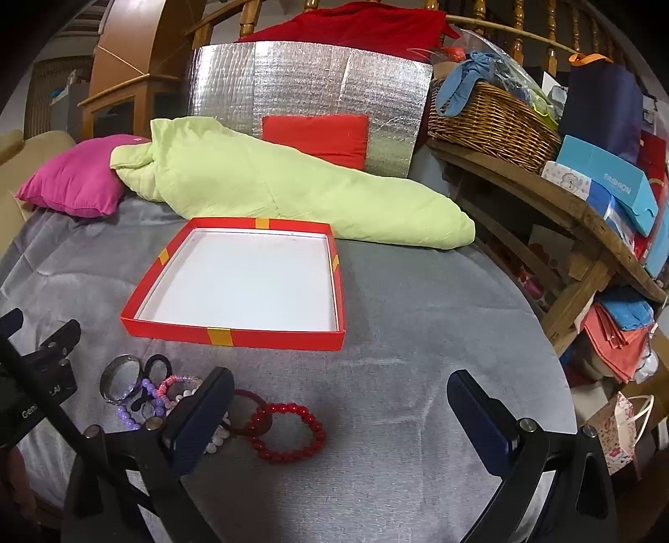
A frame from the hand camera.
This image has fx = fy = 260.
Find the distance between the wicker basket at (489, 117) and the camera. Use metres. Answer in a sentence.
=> The depth is 0.494 m.
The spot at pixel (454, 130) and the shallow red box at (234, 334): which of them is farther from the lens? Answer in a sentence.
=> It's the spot at pixel (454, 130).
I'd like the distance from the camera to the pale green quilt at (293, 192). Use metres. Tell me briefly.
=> About 0.463 m.
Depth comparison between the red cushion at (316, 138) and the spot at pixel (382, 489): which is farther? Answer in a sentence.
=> My answer is the red cushion at (316, 138).
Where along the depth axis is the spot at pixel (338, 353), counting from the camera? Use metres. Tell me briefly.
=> Depth: 0.276 m.
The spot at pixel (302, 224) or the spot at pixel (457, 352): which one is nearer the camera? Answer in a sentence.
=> The spot at pixel (457, 352) is closer to the camera.
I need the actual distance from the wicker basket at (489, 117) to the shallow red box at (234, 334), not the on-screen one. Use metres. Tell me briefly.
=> Best guess: 0.789 m.
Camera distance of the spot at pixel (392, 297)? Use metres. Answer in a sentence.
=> Its depth is about 0.376 m.
